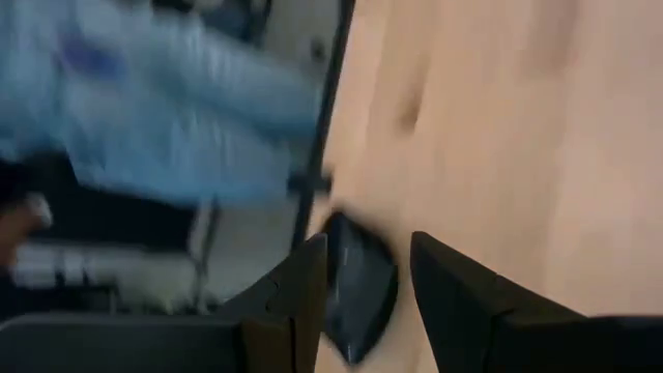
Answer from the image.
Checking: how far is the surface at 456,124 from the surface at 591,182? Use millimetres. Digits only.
84
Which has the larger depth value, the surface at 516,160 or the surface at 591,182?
surface at 516,160
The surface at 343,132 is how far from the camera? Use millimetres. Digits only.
297
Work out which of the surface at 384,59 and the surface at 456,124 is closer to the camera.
surface at 456,124
